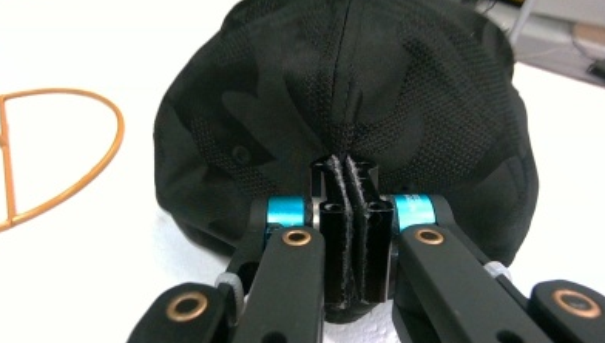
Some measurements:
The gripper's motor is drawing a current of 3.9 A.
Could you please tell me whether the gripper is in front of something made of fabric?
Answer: Yes, there is a fabric item right behind the gripper's fingers.
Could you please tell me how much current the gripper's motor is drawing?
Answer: 3.9 A
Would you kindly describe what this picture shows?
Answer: A robot gripper with its fingers close together is in front of a black cap on a white surface, with a curved orange-brown outline at the left.
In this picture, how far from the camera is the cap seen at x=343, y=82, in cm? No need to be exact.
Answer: From where the picture was taken, the cap seen at x=343, y=82 is about 11 cm away.
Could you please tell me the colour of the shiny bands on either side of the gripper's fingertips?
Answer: The shiny bands are bright turquoise blue.
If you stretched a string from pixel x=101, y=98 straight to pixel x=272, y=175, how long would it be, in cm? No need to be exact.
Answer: The segment joining pixel x=101, y=98 and pixel x=272, y=175 has a length of 24 cm.
